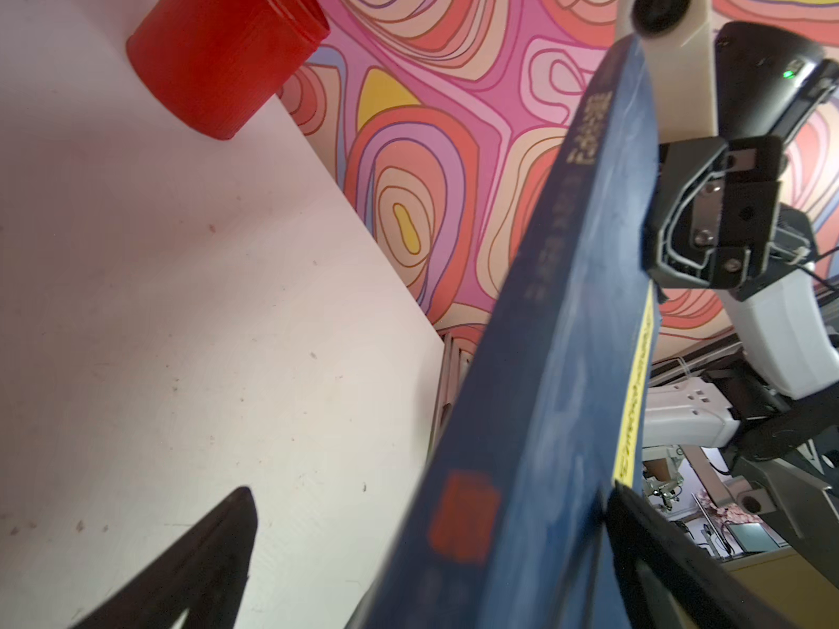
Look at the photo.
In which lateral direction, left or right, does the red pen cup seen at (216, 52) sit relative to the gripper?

Confirmed: left.

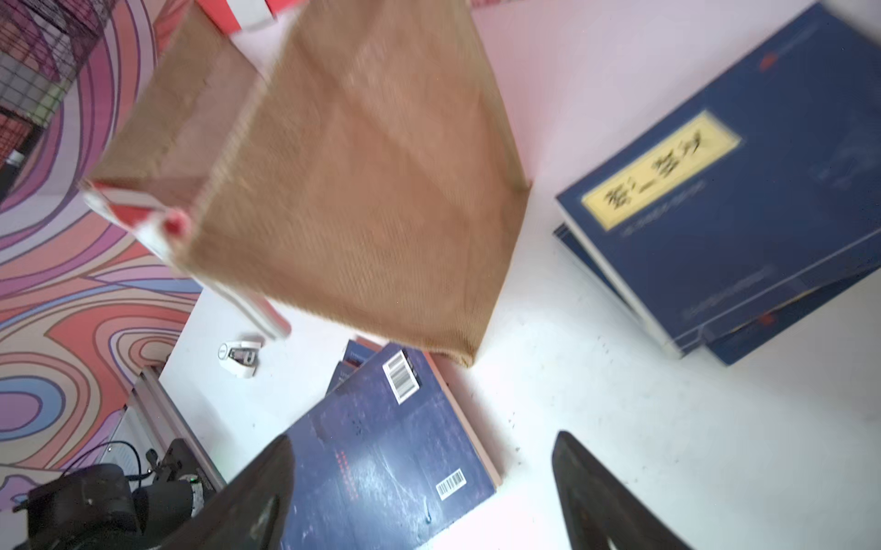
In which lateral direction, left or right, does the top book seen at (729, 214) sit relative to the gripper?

Confirmed: right.

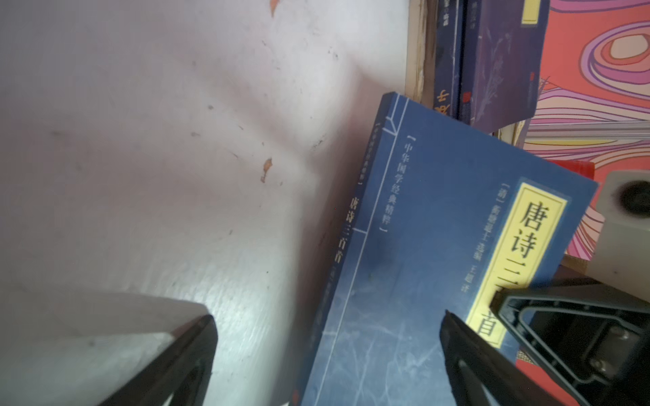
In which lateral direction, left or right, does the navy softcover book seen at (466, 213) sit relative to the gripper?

Confirmed: right.

